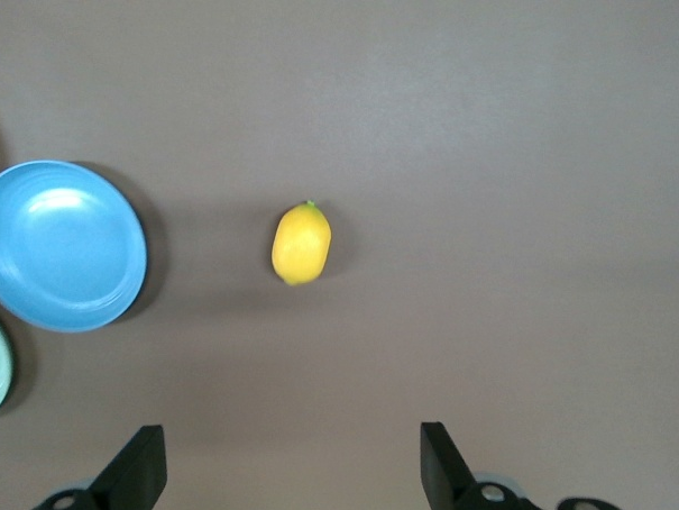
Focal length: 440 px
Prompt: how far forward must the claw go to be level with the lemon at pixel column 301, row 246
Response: About 29.5 cm, forward only.

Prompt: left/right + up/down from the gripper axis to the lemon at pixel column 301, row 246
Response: Move the gripper 0.8 cm left and 5.2 cm up.

